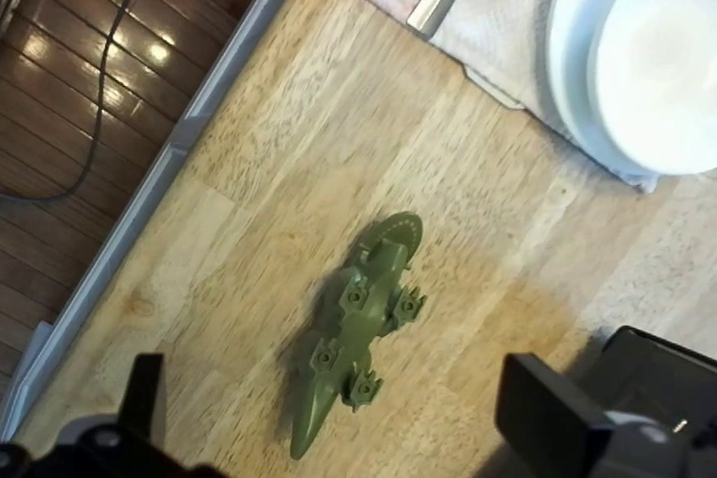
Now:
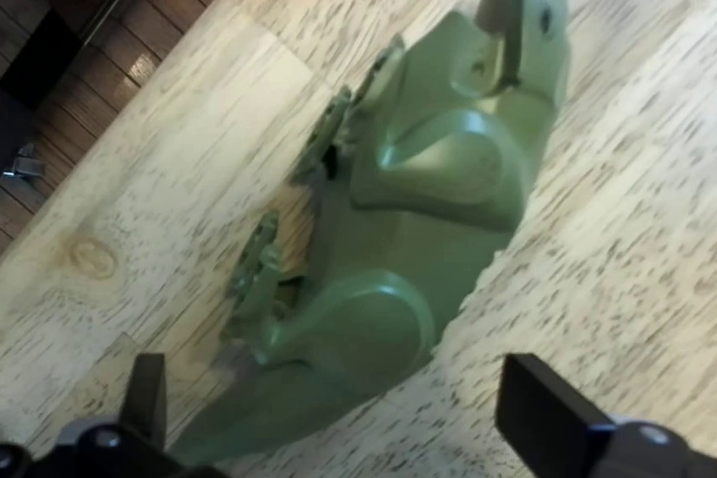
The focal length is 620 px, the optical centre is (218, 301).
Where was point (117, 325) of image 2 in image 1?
[159, 337]
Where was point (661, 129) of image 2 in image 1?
[399, 201]
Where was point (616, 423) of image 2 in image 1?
on the gripper
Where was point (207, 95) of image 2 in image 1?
[186, 220]
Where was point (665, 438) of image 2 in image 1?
on the gripper
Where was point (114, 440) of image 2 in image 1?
on the gripper
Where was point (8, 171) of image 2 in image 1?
out of view
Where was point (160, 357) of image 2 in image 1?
on the gripper
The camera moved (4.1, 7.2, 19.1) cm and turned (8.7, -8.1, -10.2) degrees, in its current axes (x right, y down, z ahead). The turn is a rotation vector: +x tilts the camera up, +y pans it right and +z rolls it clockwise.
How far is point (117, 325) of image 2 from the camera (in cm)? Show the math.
Same point in image 1: (159, 337)
Lens distortion: small
Without the rotation = (159, 337) rotated by (-8.7, 8.1, 10.2) degrees = (232, 429)
Shift in x = 232 - 117 = 115 px
Pixels from centre = 232 - 218 = 14 px
Depth = (focal length · move right - pixels from centre · move ahead) / shift = (620 · 4.1 - 14 · 19.1) / 115 = (2542 - 267.4) / 115 = 2274.6 / 115 = 19.8 cm
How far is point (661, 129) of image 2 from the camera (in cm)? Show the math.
Same point in image 1: (399, 201)
Lens distortion: small
Without the rotation = (399, 201) rotated by (-8.7, 8.1, 10.2) degrees = (504, 336)
Shift in y = 336 - 129 = 207 px
Pixels from centre = 336 - 301 = 35 px
Depth = (focal length · move down - pixels from centre · move ahead) / shift = (620 · 7.2 - 35 · 19.1) / 207 = (4464 - 668.5) / 207 = 3795.5 / 207 = 18.3 cm
